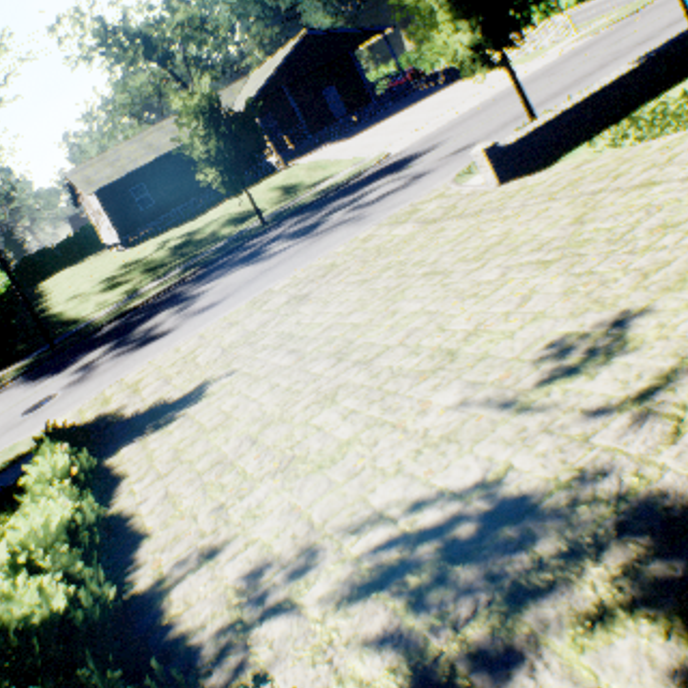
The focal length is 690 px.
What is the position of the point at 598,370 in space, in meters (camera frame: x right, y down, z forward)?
(1.77, 0.15, 5.43)

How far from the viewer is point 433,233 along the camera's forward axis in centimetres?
1411

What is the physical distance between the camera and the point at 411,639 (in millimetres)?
3816

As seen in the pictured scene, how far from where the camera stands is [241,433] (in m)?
8.31

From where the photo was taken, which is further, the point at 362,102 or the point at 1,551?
the point at 362,102

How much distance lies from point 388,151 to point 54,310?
56.8 feet

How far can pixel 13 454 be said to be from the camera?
1381 centimetres

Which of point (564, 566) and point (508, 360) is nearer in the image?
point (564, 566)

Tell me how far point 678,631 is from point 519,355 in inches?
129

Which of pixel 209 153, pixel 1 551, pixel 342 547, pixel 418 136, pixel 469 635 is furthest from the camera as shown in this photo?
pixel 418 136

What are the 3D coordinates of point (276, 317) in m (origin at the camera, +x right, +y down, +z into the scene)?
(-1.45, -0.58, 14.26)

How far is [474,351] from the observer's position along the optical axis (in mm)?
7006

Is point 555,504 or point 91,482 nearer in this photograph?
point 555,504

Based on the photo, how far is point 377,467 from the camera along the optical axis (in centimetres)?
573

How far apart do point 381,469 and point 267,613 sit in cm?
150

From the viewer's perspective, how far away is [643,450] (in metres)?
4.35

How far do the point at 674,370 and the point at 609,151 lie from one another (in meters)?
9.72

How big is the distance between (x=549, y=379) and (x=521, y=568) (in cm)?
206

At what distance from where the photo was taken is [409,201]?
18.4m

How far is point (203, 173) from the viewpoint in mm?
26148

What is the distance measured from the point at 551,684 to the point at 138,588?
11.9 ft

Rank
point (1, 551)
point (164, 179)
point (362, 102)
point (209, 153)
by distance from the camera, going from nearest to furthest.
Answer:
point (1, 551), point (209, 153), point (164, 179), point (362, 102)

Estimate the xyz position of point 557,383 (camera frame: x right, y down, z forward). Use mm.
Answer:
(1524, 252, 5556)
